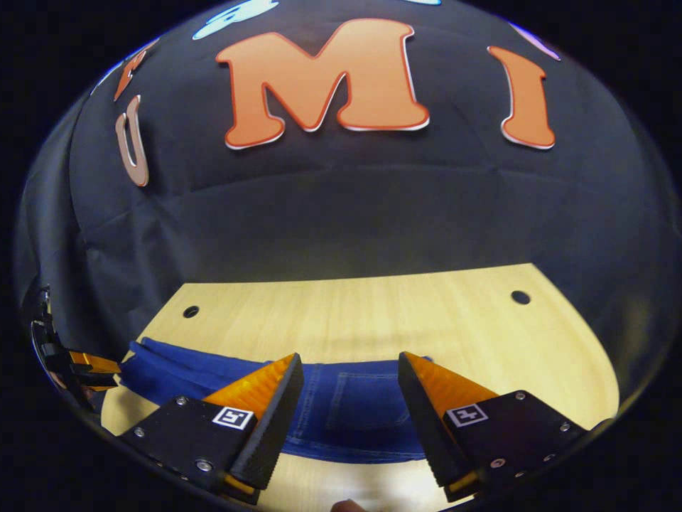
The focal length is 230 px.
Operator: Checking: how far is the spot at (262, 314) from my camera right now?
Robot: 46.1 cm.
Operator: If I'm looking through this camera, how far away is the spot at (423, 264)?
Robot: 50.8 cm.
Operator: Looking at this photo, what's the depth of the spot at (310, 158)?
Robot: 36.5 cm.
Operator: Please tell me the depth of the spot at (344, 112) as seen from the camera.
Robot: 30.6 cm.
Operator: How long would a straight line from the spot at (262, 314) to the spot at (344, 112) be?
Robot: 47.6 cm.
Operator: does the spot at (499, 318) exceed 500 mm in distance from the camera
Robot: No.
